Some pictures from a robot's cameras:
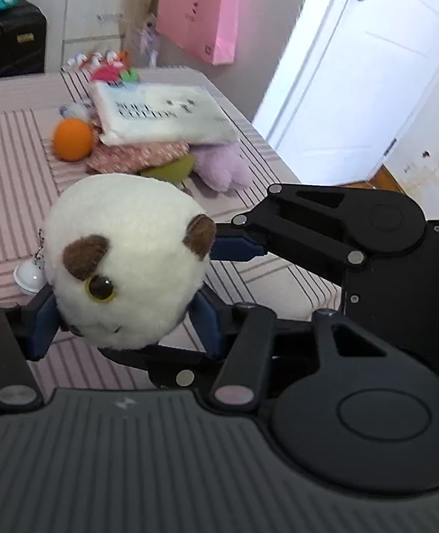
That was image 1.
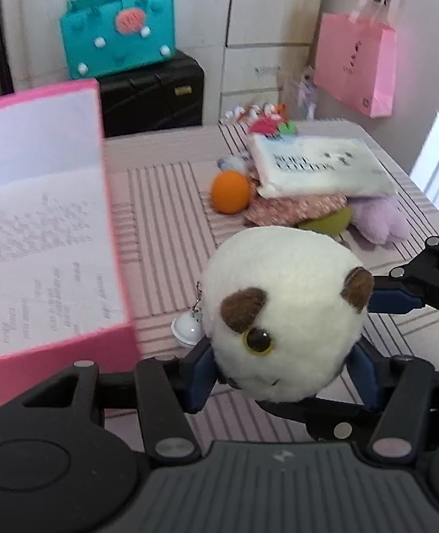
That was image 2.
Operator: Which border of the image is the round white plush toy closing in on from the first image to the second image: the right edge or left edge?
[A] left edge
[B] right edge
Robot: B
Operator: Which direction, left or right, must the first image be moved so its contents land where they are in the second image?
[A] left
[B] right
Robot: B
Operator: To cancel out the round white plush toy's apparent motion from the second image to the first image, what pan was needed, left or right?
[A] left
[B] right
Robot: A
